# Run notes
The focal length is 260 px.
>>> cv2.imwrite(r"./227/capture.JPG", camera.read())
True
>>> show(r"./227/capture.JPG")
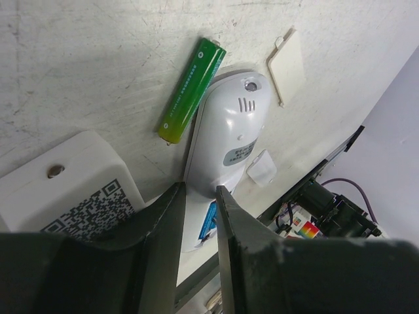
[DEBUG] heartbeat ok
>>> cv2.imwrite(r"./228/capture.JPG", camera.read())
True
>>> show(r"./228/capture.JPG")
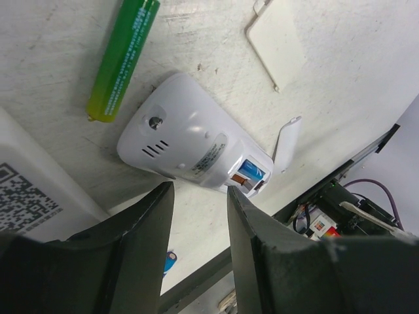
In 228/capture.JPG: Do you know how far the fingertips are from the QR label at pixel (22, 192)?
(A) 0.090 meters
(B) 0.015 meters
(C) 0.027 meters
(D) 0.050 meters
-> A
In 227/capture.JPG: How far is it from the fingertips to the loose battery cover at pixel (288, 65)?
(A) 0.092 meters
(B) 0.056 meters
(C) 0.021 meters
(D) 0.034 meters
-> A
